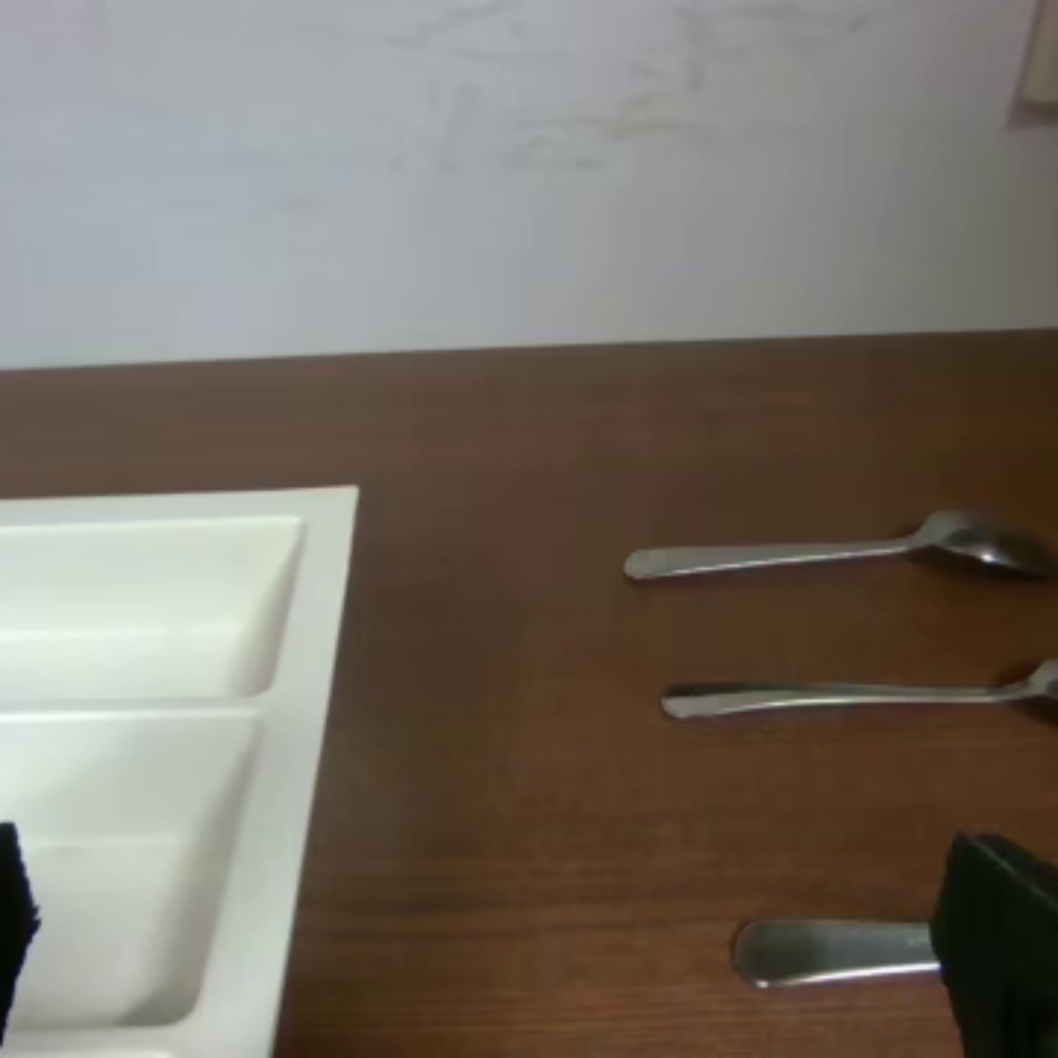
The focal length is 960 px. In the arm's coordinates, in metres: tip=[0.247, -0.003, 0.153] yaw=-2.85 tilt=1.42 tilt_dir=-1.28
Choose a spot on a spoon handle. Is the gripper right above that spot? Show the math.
Spoon handle: pixel (836, 950)
Where the gripper would land: below the picture
Error right in the picture: about 0.095 m
Error up in the picture: about 0.096 m
Picture right, in the arm's axes = (cos(yaw), sin(yaw)) = (cos(-2.85), sin(-2.85)) = (-0.958, -0.287)
Picture up, in the arm's axes = (-sin(yaw), cos(yaw)) = (0.287, -0.958)
Move = error right * picture right + error up * picture up = 0.095 * (-0.958, -0.287) + 0.096 * (0.287, -0.958) = (-0.063, -0.119) m
Target = tip + move = (0.247, -0.003) + (-0.063, -0.119) = (0.184, -0.122) m
Length of the move = sqrt((-0.063)^2 + (-0.119)^2) = 0.135 m
Lined up (within 0.02 m)? 0.135 >= 0.02, so no
